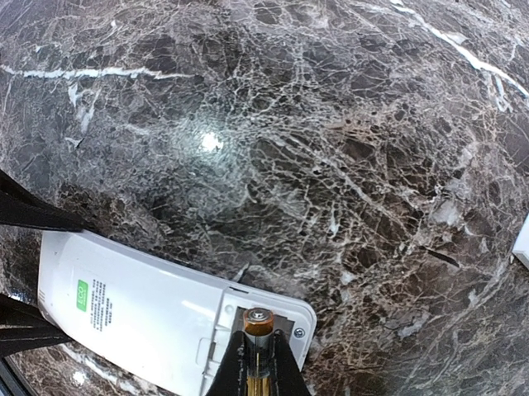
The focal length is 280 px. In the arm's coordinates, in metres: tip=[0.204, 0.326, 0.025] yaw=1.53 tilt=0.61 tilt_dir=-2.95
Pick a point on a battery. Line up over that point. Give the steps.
Battery: at (258, 322)
Where the gripper would land: (257, 342)
Error right in the picture ≈ 0.002 m
Error up in the picture ≈ 0.010 m
Picture right, in the arm's axes = (cos(yaw), sin(yaw)) = (cos(1.53), sin(1.53)) = (0.041, 0.999)
Picture up, in the arm's axes = (-sin(yaw), cos(yaw)) = (-0.999, 0.041)
Move = error right * picture right + error up * picture up = 0.002 * (0.041, 0.999) + 0.010 * (-0.999, 0.041) = (-0.010, 0.002) m
Goal = tip + move = (0.204, 0.326) + (-0.010, 0.002) = (0.194, 0.328) m
Length of the move = sqrt((-0.010)^2 + 0.002^2) = 0.010 m
Lined up to begin with (within 0.02 m)? 0.010 < 0.02, so yes
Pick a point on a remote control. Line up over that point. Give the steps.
Remote control: at (150, 317)
Where the gripper would land: (257, 342)
Error right in the picture ≈ -0.044 m
Error up in the picture ≈ 0.006 m
Picture right, in the arm's axes = (cos(yaw), sin(yaw)) = (cos(1.53), sin(1.53)) = (0.041, 0.999)
Picture up, in the arm's axes = (-sin(yaw), cos(yaw)) = (-0.999, 0.041)
Move = error right * picture right + error up * picture up = -0.044 * (0.041, 0.999) + 0.006 * (-0.999, 0.041) = (-0.008, -0.044) m
Goal = tip + move = (0.204, 0.326) + (-0.008, -0.044) = (0.196, 0.282) m
Length of the move = sqrt((-0.008)^2 + (-0.044)^2) = 0.045 m
Lined up to begin with (within 0.02 m)? 0.045 >= 0.02, so no
